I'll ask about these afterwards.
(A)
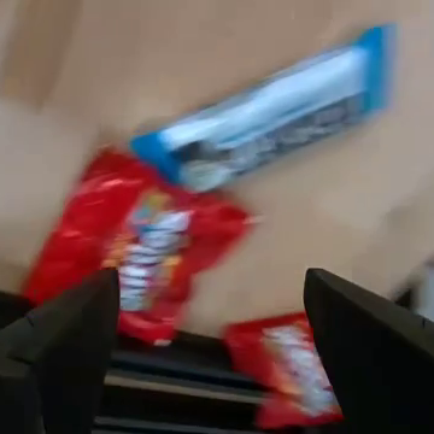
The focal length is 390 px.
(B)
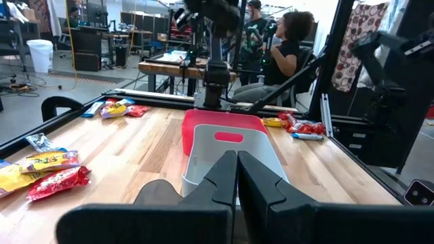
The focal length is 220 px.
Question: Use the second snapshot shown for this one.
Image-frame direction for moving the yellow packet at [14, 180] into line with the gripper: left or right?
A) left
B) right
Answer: B) right

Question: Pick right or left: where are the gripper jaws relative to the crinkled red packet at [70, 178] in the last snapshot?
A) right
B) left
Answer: A) right

